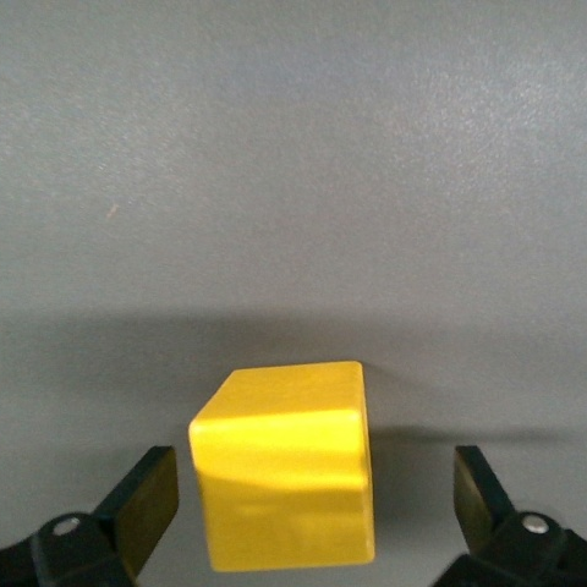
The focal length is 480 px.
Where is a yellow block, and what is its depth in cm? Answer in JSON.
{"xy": [280, 439], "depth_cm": 13.0}
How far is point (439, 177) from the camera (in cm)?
17.2
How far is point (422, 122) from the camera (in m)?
0.170
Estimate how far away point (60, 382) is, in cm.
18.6
